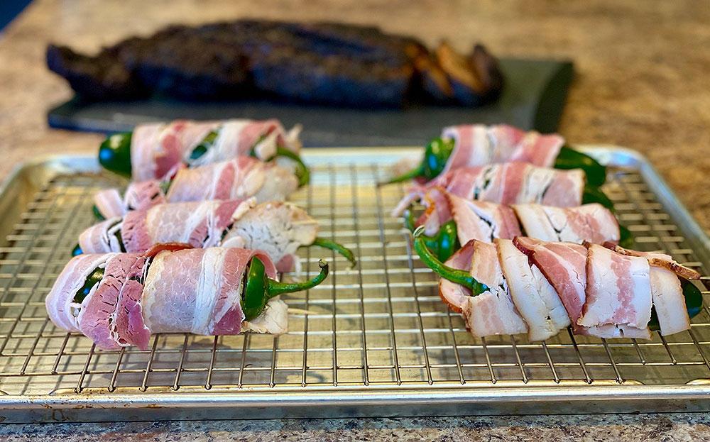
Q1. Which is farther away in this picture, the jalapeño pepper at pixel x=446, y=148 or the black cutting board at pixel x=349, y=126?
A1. The black cutting board.

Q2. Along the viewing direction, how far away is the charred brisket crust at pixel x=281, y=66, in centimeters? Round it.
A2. 61 cm.

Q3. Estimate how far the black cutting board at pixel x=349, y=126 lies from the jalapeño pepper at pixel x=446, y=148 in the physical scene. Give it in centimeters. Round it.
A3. 11 cm.

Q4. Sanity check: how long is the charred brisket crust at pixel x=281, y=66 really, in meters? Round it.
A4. 0.28 m.

